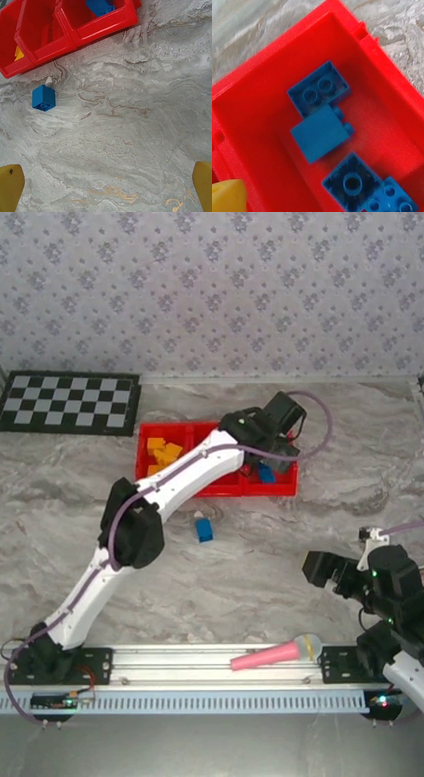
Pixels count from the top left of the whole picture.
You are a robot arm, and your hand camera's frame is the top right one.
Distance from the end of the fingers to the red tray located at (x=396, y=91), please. About 69 mm
